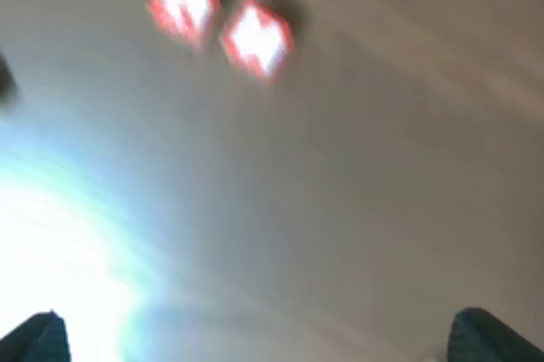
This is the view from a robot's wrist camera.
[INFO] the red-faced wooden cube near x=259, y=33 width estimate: 4 cm
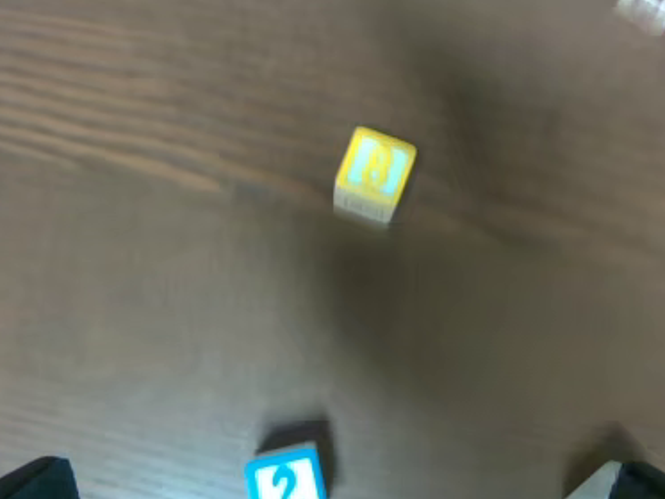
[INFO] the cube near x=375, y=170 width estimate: 3 cm
